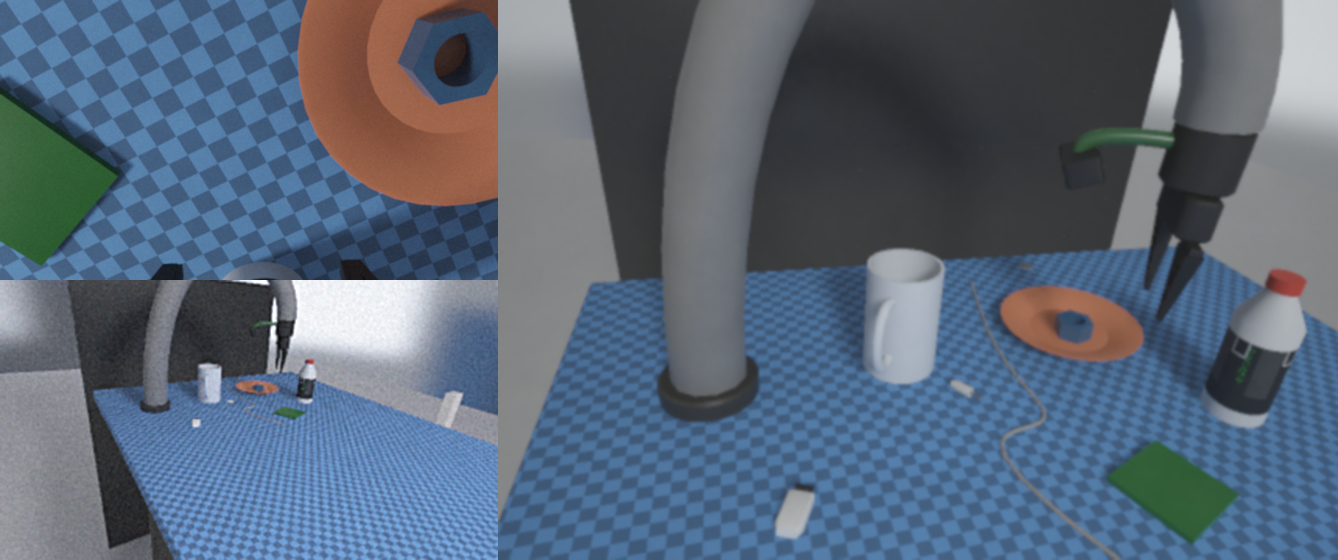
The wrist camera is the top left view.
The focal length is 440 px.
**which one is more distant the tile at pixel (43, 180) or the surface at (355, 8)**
the tile at pixel (43, 180)

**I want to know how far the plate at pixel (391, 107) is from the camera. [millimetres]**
229 millimetres

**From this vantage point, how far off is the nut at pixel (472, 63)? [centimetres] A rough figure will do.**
21 centimetres

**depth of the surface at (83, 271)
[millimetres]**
265 millimetres

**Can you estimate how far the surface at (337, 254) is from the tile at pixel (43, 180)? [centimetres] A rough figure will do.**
17 centimetres

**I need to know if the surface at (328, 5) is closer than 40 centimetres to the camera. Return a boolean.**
true

